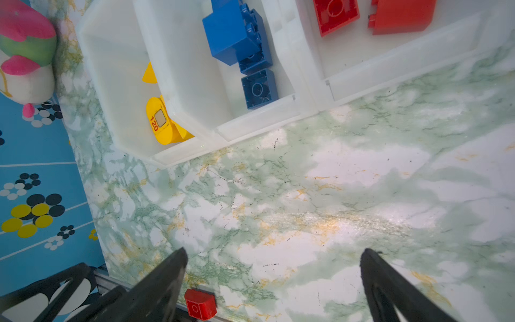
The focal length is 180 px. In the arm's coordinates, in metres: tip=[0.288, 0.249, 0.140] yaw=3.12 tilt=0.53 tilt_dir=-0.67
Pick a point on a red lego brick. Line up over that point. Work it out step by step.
Red lego brick: at (337, 12)
Where the gripper would land: (315, 186)
Offset right in the picture ≈ 0.018 m
Offset up in the picture ≈ 0.153 m
Picture right, in the arm's axes = (cos(yaw), sin(yaw)) = (cos(3.12), sin(3.12)) = (-1.000, 0.022)
Picture up, in the arm's axes = (-sin(yaw), cos(yaw)) = (-0.022, -1.000)
Move = offset right * picture right + offset up * picture up = 0.018 * (-1.000, 0.022) + 0.153 * (-0.022, -1.000) = (-0.021, -0.153) m
Target = tip + move = (0.288, 0.249) + (-0.021, -0.153) = (0.267, 0.096) m
Length of the move = sqrt((-0.021)^2 + (-0.153)^2) = 0.154 m
Already lined up (within 0.02 m)? 0.154 >= 0.02, so no
